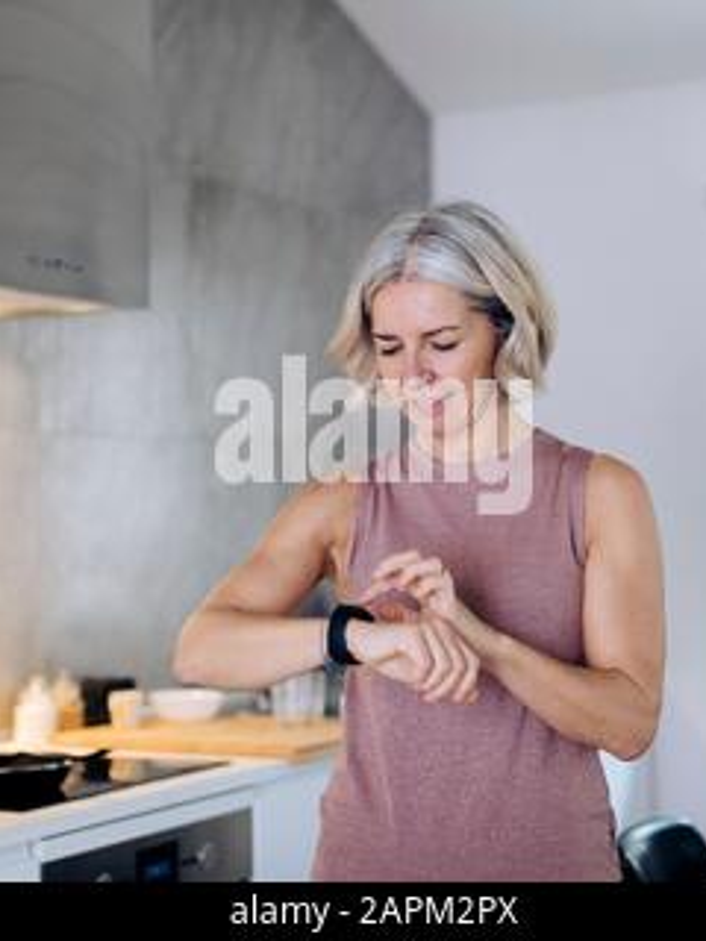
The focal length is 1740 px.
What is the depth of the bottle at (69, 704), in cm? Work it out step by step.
Endpoints: (62, 670), (73, 729)
Actual size ≈ 12.7 cm
Size in pixels = sqrt((73 - 62)^2 + (729 - 670)^2) = 60 px
Depth = focal length * actual size / size in pixels = 1740 * 12.7 / 60 = 368.3 cm
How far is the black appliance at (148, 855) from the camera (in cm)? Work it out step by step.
Endpoints: (40, 880), (252, 831)
Actual size ≈ 38.8 cm
Size in pixels = sqrt((252 - 40)^2 + (880 - 831)^2) = 218 px
Depth = focal length * actual size / size in pixels = 1740 * 38.8 / 218 = 309.7 cm
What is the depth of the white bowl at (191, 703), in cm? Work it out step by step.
Endpoints: (147, 704), (225, 704)
Actual size ≈ 17.1 cm
Size in pixels = 225 - 147 = 78 px
Depth = focal length * actual size / size in pixels = 1740 * 17.1 / 78 = 381.5 cm
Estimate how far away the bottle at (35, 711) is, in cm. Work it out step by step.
Endpoints: (35, 675), (35, 746)
Actual size ≈ 14.4 cm
Size in pixels = 746 - 675 = 71 px
Depth = focal length * actual size / size in pixels = 1740 * 14.4 / 71 = 352.9 cm
